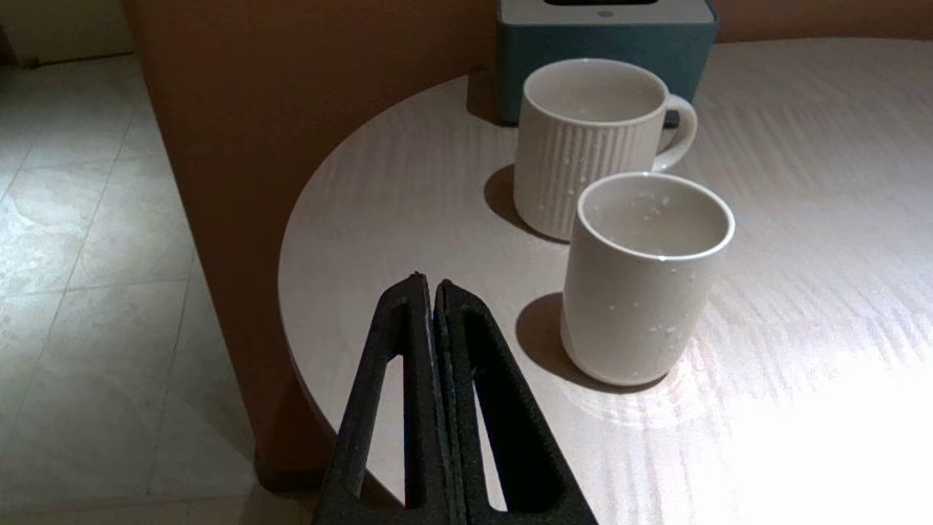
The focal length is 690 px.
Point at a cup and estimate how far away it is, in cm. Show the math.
Location: (600, 103)
Endpoints: (514, 182), (659, 78)
Apparent size = sqrt((659 - 514)^2 + (182 - 78)^2) = 178 px
Actual size: about 11.9 cm
Distance = focal length * actual size / apparent size = 690 * 11.9 / 178 = 46.1 cm
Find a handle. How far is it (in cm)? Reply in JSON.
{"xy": [679, 145], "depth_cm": 50.0}
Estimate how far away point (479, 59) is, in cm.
71.4
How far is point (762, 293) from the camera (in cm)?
44.8
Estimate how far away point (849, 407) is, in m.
0.375
